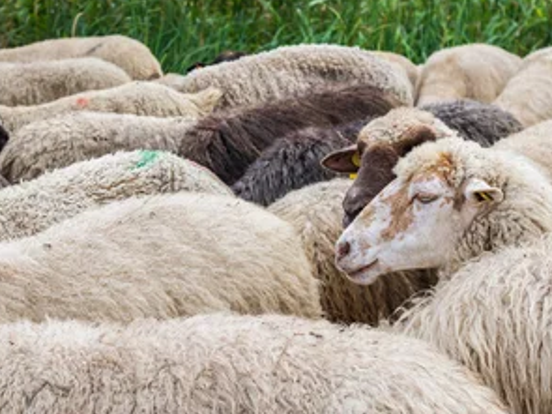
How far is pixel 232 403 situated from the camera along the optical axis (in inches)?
144

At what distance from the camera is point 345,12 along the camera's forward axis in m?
12.5

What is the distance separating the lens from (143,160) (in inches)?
233

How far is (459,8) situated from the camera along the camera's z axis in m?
12.7

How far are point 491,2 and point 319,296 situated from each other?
26.8 ft

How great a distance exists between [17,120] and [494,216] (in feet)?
13.3

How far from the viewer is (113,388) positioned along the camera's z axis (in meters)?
3.72

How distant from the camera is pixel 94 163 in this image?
5.94 metres

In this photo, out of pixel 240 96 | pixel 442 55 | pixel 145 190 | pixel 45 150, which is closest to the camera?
pixel 145 190

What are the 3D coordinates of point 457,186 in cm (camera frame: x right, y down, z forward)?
(55, -6, 475)

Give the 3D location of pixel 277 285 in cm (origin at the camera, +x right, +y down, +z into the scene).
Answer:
(1, 25, 487)

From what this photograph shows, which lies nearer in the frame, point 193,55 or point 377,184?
point 377,184

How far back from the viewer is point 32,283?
4615 millimetres

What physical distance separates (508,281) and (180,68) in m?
8.24

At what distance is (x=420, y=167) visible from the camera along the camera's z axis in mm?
4786

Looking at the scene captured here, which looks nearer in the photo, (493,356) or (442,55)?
(493,356)

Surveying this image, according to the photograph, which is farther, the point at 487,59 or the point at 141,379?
the point at 487,59

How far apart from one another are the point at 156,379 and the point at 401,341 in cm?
63

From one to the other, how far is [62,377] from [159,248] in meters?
1.09

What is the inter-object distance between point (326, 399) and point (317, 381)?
2.9 inches

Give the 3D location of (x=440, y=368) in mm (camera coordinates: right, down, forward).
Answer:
(398, 389, 3783)

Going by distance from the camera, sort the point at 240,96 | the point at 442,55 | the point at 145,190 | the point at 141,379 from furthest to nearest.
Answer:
the point at 442,55, the point at 240,96, the point at 145,190, the point at 141,379

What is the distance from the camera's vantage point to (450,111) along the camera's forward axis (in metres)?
7.64
